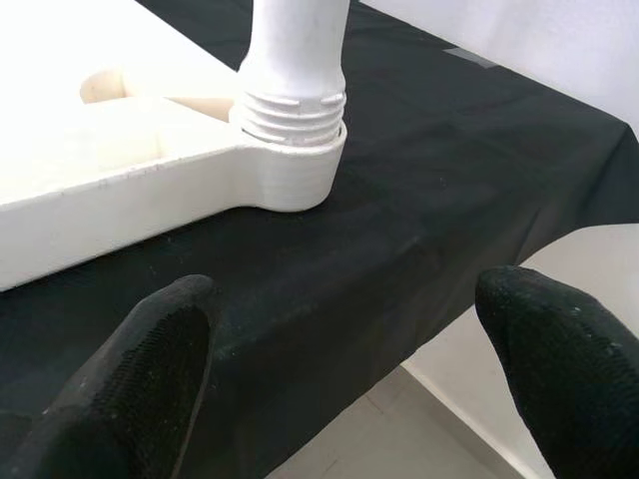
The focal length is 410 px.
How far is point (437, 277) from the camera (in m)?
0.220
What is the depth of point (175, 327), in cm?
7.5
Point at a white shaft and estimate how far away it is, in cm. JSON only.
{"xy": [292, 102], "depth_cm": 16.1}
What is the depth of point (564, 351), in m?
0.069
